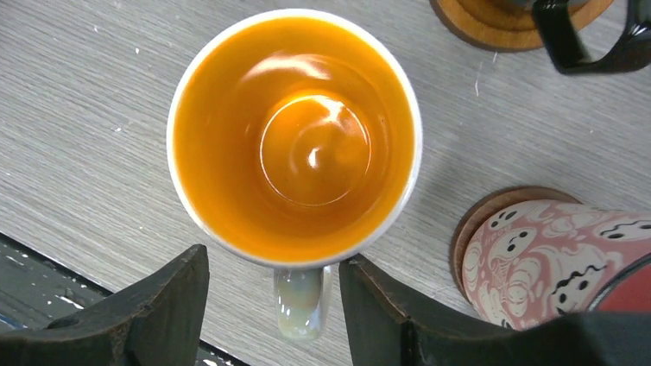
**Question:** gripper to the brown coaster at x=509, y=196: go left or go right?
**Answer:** right

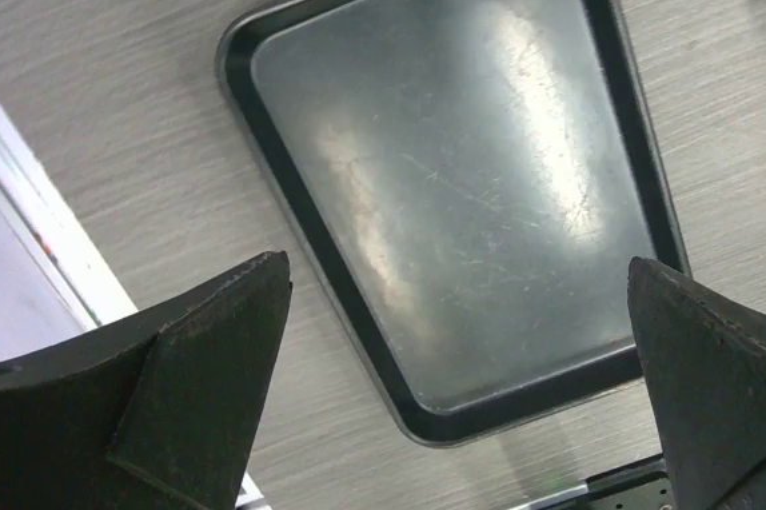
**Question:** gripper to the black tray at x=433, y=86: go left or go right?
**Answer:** left

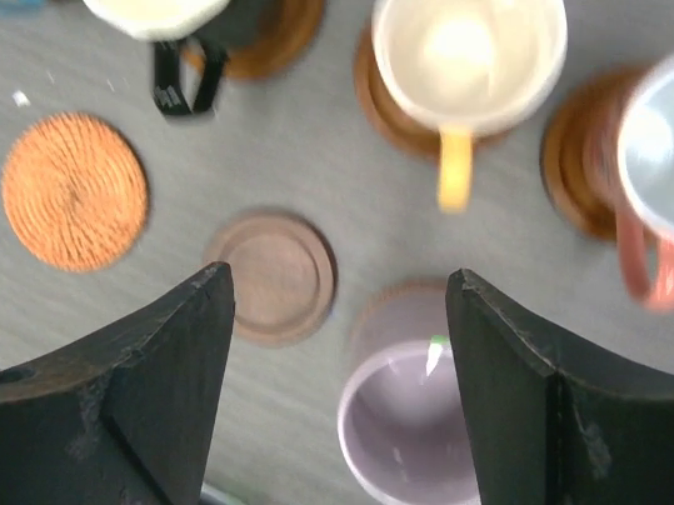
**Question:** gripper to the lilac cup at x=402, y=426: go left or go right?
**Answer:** right

